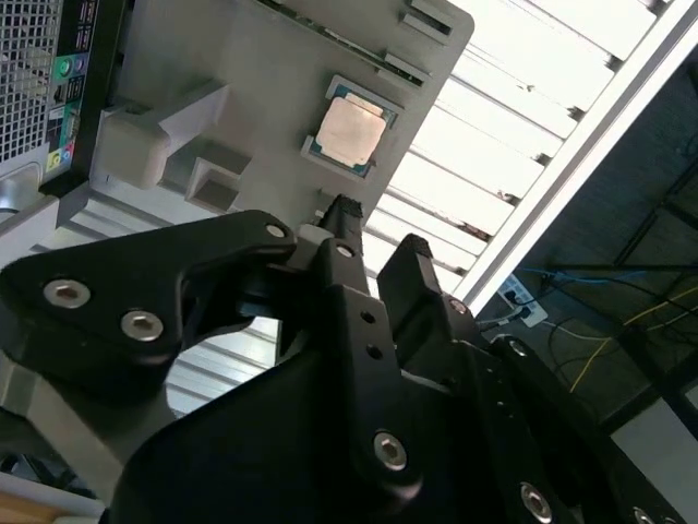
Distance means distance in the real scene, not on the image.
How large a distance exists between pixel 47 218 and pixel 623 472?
35.8cm

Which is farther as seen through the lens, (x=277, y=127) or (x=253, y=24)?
(x=277, y=127)

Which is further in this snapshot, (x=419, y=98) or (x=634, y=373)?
(x=634, y=373)

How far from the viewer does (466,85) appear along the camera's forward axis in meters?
0.320

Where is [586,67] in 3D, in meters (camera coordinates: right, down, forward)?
(0.174, -0.139, 0.311)

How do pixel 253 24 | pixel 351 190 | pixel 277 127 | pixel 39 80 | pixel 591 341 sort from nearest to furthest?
pixel 39 80, pixel 253 24, pixel 277 127, pixel 351 190, pixel 591 341

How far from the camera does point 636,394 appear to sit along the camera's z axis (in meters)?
1.606

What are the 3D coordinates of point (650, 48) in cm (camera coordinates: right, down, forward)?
(21.4, -14.8, 30.1)

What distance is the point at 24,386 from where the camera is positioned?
6.5 centimetres

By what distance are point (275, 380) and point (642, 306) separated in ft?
5.295

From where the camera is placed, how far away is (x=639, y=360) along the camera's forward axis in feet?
4.489

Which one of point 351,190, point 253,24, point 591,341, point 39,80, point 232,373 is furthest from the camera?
point 591,341

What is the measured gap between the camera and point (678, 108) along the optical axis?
1080 millimetres

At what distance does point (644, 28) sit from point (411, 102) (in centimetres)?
16.7

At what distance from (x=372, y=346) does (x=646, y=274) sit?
152.8 cm

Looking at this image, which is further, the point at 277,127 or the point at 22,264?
the point at 277,127

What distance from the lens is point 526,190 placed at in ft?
1.175

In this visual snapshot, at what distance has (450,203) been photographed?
367 mm

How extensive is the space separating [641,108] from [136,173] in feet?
1.146

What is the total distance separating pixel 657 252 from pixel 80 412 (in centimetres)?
155.5

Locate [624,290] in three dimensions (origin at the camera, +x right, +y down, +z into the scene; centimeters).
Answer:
(86.4, 10.0, 133.4)

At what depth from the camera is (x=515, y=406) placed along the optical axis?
8.8 cm

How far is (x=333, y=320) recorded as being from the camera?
89mm
